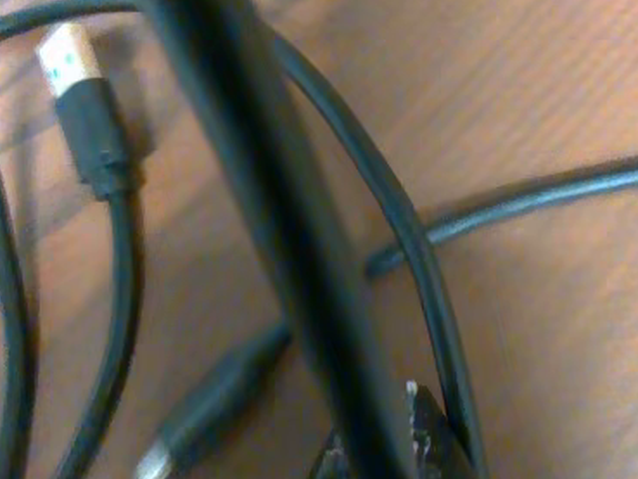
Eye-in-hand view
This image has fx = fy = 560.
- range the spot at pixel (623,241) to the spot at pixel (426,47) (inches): 2.3
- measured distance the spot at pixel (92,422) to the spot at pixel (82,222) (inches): 1.6
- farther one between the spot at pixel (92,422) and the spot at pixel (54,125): spot at pixel (54,125)
